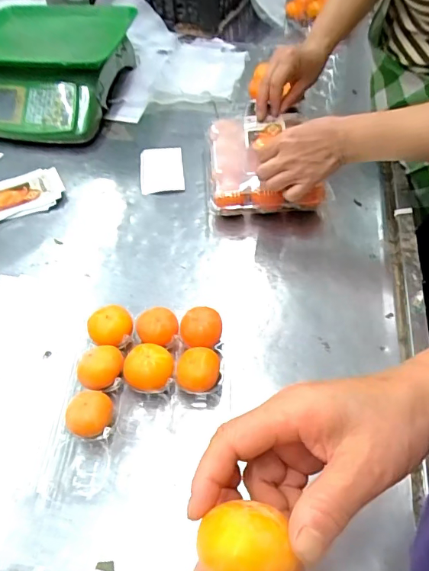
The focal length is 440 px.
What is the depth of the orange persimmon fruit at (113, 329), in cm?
51.6
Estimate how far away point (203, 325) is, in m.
0.488
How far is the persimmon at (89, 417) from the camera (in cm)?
44.4
